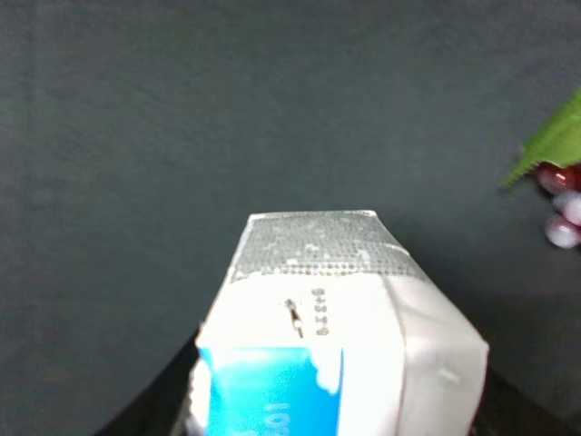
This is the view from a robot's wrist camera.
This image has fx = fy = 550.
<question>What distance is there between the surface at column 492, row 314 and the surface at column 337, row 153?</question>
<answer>140 mm</answer>
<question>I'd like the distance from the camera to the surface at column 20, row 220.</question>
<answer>303 mm</answer>
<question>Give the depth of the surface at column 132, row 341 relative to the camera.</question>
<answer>316 mm</answer>
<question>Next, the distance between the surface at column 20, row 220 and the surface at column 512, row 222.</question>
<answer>286 mm</answer>
